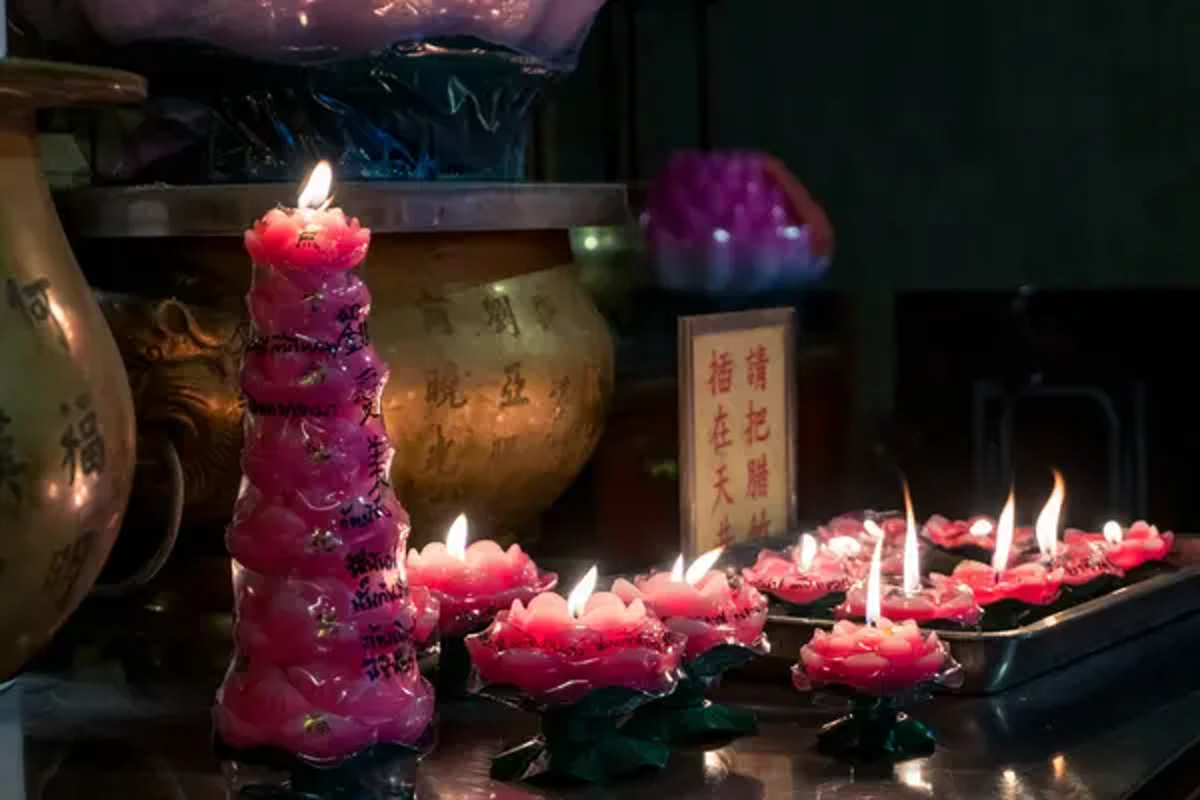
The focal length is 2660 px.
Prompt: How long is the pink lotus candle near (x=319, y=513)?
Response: around 0.8 feet

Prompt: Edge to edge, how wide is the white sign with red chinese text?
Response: It's about 0.2 feet across.

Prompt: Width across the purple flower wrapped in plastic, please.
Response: About 0.5 feet across.

